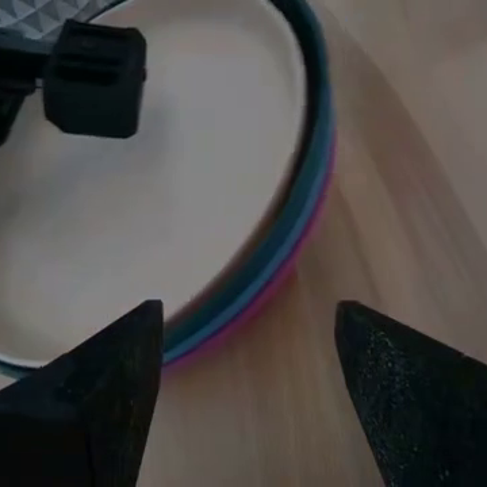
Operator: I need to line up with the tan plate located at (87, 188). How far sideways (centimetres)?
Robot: Roughly 7.5 cm left for the tan plate.
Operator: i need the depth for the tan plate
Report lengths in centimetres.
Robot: Estimated at 21.4 cm.
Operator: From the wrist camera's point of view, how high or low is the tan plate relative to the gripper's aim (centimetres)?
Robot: Offset is 0.9 cm up.
